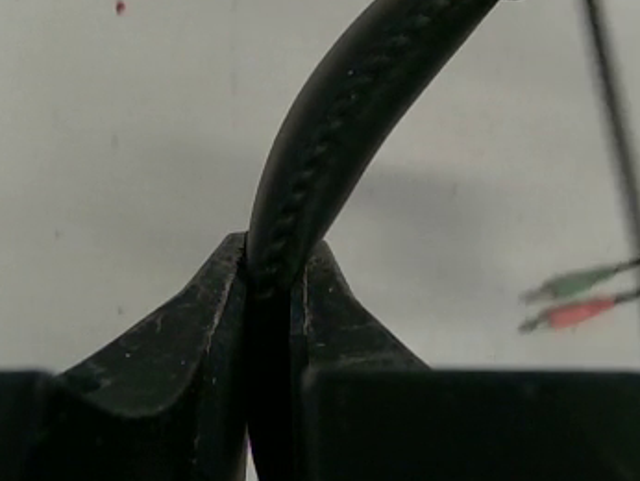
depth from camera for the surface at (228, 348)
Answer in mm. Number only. 91
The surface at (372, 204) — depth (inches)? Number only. 13.9
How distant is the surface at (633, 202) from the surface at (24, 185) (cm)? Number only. 29.8
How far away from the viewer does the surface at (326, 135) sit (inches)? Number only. 4.3
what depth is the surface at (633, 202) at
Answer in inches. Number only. 14.3
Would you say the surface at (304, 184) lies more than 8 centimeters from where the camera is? Yes.
